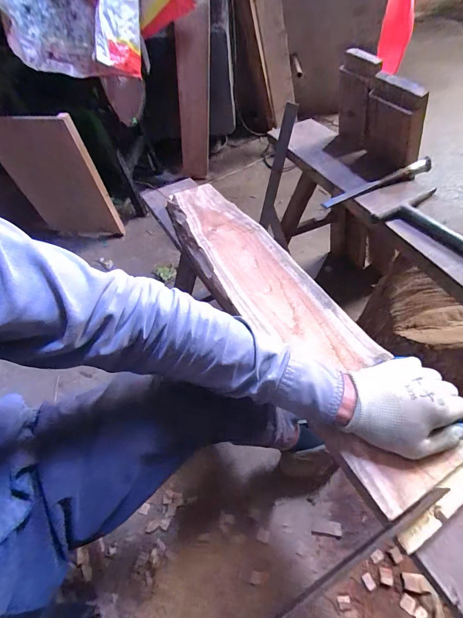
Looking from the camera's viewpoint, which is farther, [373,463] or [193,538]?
[193,538]

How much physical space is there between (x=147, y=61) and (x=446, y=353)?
1437 mm

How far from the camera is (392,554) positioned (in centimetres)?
68.5

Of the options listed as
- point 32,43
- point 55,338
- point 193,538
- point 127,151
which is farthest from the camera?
point 127,151

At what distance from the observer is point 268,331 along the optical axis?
449 millimetres

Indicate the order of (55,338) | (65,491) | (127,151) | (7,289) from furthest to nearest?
(127,151)
(65,491)
(55,338)
(7,289)

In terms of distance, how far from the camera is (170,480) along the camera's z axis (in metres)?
0.787

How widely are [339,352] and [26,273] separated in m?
0.362

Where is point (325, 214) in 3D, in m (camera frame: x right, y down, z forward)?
(0.281, -0.287, 0.936)

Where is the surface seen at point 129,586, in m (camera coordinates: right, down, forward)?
(-0.214, 0.578, 0.685)

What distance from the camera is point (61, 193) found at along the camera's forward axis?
4.114ft

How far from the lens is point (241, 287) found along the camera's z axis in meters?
0.503

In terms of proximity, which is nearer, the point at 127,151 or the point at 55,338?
the point at 55,338

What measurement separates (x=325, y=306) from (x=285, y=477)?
0.515 metres

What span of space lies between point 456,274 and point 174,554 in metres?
0.797

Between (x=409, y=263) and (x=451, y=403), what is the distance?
0.421 metres

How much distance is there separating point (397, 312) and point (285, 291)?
35.9cm

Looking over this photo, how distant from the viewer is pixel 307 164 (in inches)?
30.98

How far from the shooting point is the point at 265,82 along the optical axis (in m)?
1.492

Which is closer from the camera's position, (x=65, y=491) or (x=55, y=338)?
(x=55, y=338)

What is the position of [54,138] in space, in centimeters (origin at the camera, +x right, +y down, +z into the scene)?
(-62.5, -60.5, 108.8)

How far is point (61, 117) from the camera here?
0.984m

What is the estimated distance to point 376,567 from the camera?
2.212 ft
